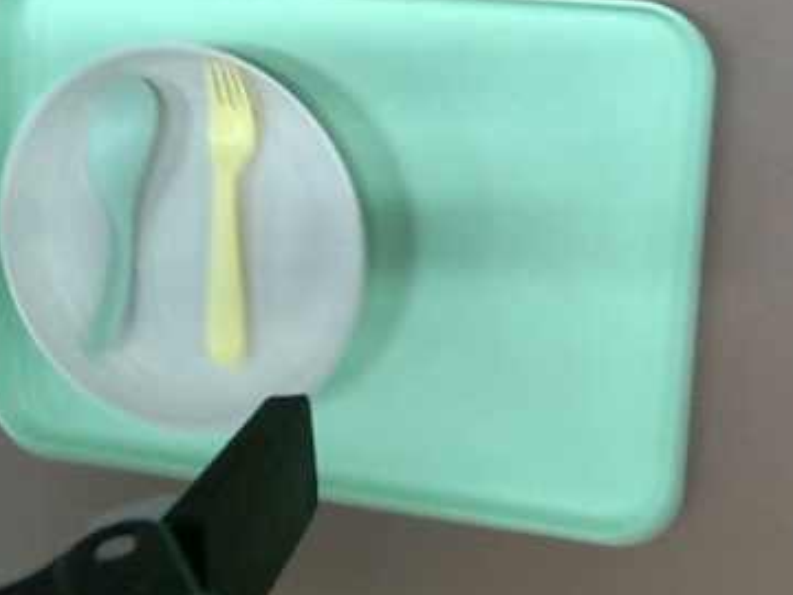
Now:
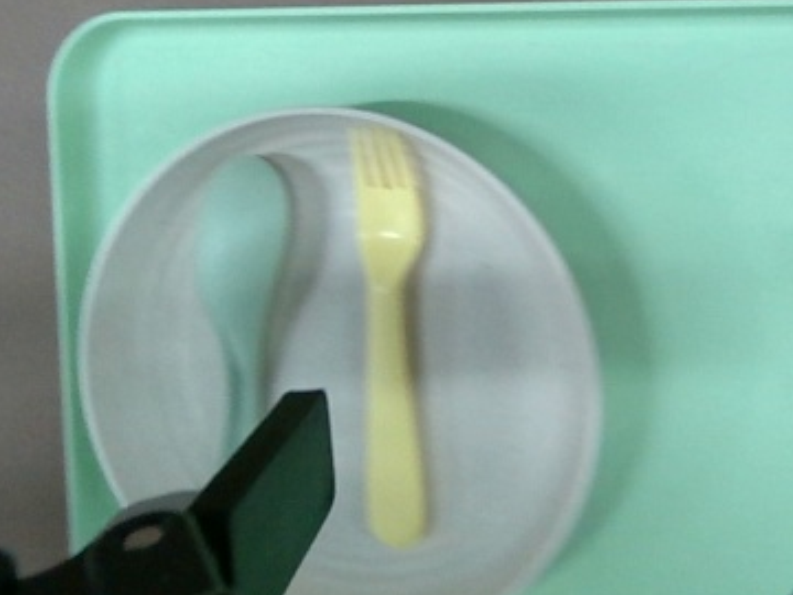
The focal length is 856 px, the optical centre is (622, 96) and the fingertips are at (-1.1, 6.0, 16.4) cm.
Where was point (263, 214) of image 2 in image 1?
[140, 118]
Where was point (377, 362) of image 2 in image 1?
[217, 233]
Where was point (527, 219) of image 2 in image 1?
[323, 136]
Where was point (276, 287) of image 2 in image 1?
[147, 173]
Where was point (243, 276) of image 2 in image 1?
[123, 163]
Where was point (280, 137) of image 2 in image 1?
[156, 63]
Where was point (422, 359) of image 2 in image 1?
[249, 233]
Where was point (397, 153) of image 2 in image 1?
[240, 82]
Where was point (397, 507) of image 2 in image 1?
[227, 339]
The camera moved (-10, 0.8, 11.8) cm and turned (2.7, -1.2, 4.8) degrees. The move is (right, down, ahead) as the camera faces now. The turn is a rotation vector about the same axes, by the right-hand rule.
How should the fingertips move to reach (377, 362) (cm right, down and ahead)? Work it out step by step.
Match in image 1: (217, 233)
Lens distortion: small
With the camera's turn undone = (217, 233) rotated by (-2.7, 1.2, -4.8) degrees = (249, 306)
Disparity in x = 249 − 377 = -128 px
Pixels from centre = 249 − 622 = -373 px
Depth = (focal length × move right − pixels from centre × move ahead) / disparity = (856 × (-10) − (-373) × 11.8) / (-128) = (-8560 − (-4401.4)) / (-128) = -4158.6 / (-128) = 32.5 cm
Right of the camera = (x − centre x) × depth / focal length = (377 − 622) × 32.5 / 856 = -9.3 cm
Down from the camera = (y − centre y) × depth / focal length = (362 − 96) × 32.5 / 856 = 10.1 cm
Offset = (right, down, depth) − fingertips = (-9.3, 10.1, 32.5) − (-1.1, 6.0, 16.4) = (-8.2, 4.1, 16.1) cm
Would closing now pinch that exact spot? no
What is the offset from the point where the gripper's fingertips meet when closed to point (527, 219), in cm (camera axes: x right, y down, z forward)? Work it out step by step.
Match in image 1: (323, 136)
Lens distortion: small
With the camera's turn undone = (323, 136) rotated by (-2.7, 1.2, -4.8) degrees = (348, 200)
Disparity in x = 348 − 527 = -179 px
Pixels from centre = 348 − 622 = -274 px
Depth = (focal length × move right − pixels from centre × move ahead) / disparity = (856 × (-10) − (-274) × 11.8) / (-179) = (-8560 − (-3233.2)) / (-179) = -5326.8 / (-179) = 29.8 cm
Right of the camera = (x − centre x) × depth / focal length = (527 − 622) × 29.8 / 856 = -3.3 cm
Down from the camera = (y − centre y) × depth / focal length = (219 − 96) × 29.8 / 856 = 4.3 cm
Offset = (right, down, depth) − fingertips = (-3.3, 4.3, 29.8) − (-1.1, 6.0, 16.4) = (-2.2, -1.7, 13.4) cm
Would closing now pinch that exact spot? no
